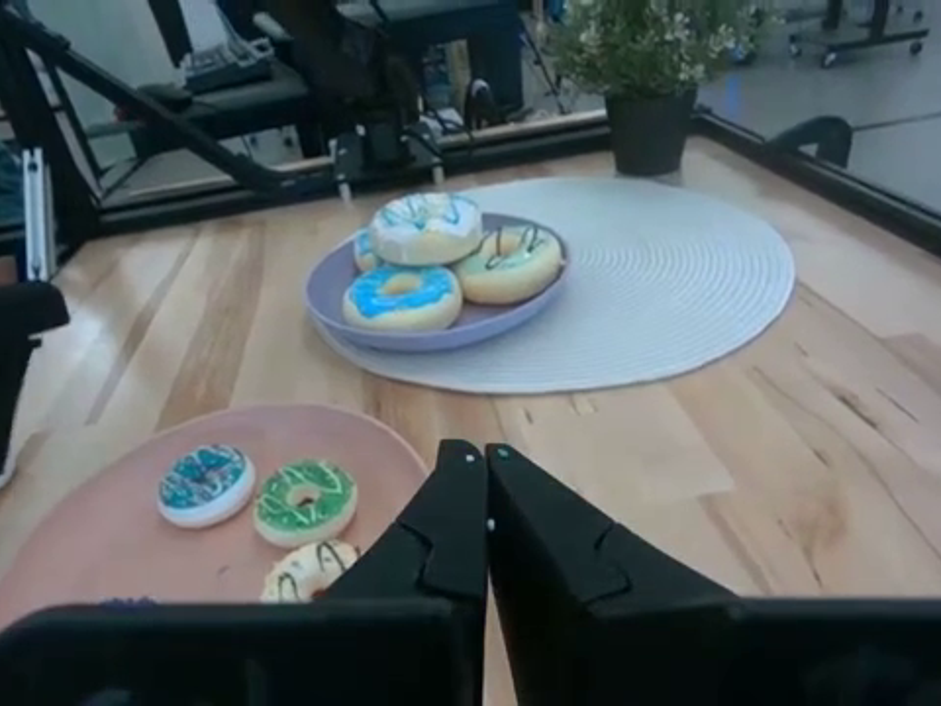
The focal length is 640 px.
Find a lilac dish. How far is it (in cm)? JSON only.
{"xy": [483, 322], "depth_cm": 40.3}
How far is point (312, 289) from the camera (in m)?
0.485
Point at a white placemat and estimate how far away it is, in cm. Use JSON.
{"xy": [683, 265], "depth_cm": 47.3}
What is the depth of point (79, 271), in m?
0.656
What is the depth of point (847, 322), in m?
0.387
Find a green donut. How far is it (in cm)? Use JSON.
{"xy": [308, 499], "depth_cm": 29.8}
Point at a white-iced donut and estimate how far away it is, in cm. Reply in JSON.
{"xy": [426, 226], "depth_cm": 43.7}
